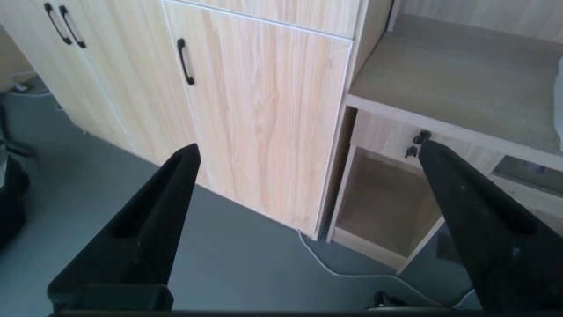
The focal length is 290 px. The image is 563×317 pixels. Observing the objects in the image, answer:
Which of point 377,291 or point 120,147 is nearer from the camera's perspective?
point 377,291

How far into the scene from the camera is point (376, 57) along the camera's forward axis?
63.6 cm

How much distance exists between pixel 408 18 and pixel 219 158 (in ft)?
2.15

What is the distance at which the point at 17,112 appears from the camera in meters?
1.35

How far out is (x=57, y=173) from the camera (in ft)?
3.77

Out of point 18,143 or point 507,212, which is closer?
point 507,212

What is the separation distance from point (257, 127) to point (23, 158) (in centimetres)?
112.2

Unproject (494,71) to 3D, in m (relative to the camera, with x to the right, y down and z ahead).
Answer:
(0.454, -0.194, 0.608)

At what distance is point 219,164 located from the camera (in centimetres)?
91.6

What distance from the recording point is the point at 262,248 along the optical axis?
1.01 meters

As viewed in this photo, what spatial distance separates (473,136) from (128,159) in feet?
3.91

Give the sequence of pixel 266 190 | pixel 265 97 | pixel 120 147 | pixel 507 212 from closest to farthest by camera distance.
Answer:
pixel 507 212
pixel 265 97
pixel 266 190
pixel 120 147

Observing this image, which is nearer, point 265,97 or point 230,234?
point 265,97

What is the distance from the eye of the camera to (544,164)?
18.92 inches

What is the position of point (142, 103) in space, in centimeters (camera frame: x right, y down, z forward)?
(-42.3, -18.2, 87.5)

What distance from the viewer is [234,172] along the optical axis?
2.980 ft

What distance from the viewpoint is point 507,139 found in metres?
0.49

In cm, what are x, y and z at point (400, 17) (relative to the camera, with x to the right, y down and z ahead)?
(31.4, -38.5, 75.5)

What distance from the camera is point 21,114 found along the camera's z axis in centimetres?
133.9

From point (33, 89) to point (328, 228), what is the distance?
1596mm

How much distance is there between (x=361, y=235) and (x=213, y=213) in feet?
1.76

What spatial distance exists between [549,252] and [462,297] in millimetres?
1082

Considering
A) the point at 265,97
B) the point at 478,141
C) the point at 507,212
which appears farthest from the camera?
the point at 265,97
